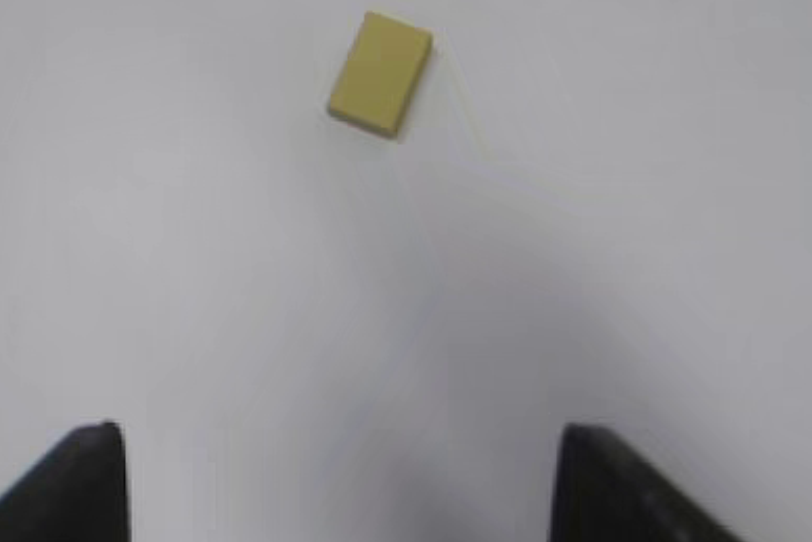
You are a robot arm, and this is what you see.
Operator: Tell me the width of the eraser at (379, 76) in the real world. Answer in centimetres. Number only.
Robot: 2.2
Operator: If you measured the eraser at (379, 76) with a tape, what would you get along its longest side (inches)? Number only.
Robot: 1.3
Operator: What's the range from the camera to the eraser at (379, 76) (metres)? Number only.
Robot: 0.292
